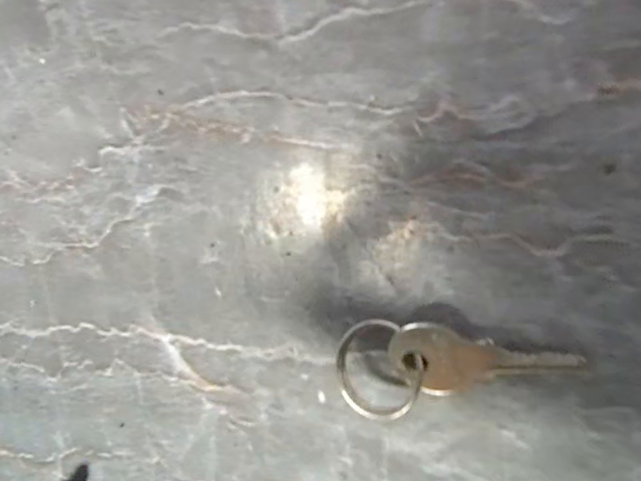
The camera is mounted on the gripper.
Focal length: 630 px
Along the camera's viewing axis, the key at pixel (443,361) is 4.5 in out.
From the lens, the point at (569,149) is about 3.5 in away.
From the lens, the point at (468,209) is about 4.0 in away.
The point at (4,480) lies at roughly 7.8 in from the camera.
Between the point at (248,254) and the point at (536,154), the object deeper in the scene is the point at (248,254).
